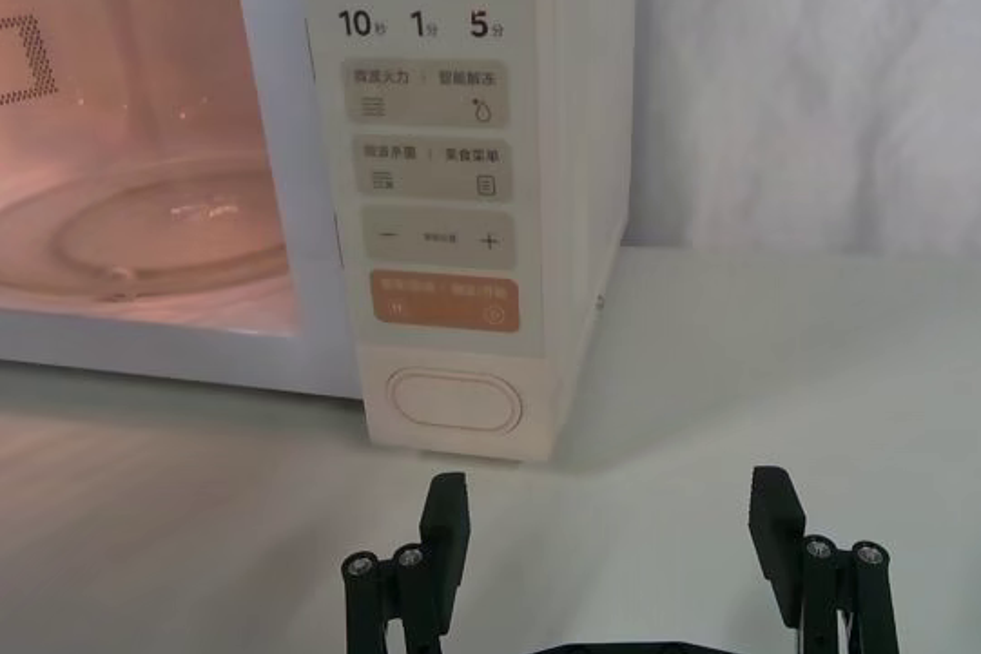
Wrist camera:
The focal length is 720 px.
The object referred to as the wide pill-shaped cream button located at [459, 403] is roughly 5.8 centimetres long.
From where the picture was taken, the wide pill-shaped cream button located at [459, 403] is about 29.4 centimetres away.
